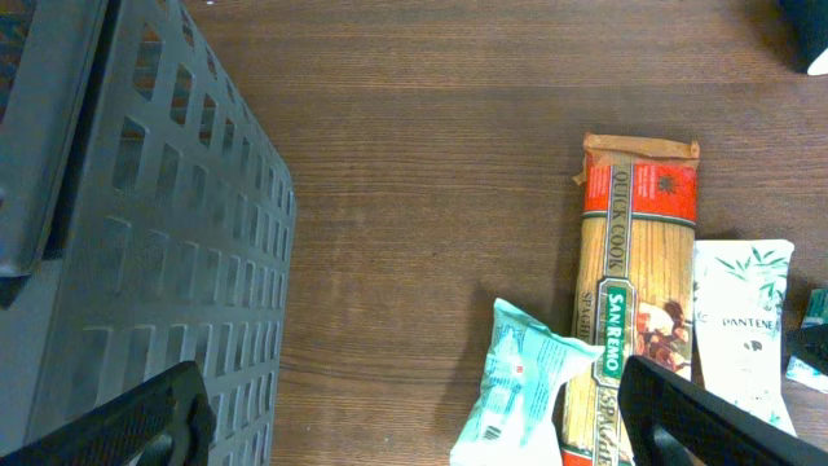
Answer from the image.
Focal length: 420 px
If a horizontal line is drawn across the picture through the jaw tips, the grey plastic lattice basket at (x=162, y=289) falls above it.
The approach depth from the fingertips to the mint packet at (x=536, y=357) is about 17 centimeters.
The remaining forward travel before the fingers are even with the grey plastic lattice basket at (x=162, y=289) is 7 centimeters.
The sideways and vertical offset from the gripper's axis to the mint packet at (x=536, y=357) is 9 centimeters right and 14 centimeters down.
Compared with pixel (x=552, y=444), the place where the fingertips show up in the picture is higher.
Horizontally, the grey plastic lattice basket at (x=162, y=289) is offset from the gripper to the left.
